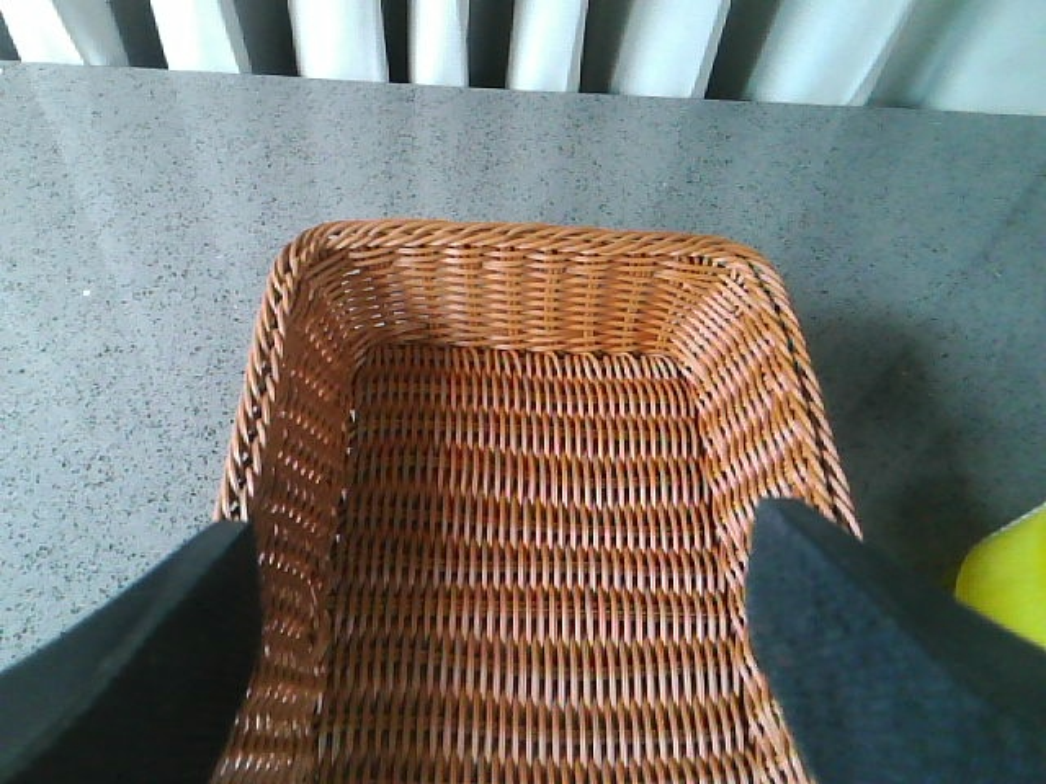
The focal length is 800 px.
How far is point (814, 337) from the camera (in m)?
0.458
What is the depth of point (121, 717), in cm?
7.1
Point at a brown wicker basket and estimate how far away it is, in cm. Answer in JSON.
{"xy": [514, 436], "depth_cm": 38.5}
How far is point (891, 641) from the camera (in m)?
0.077
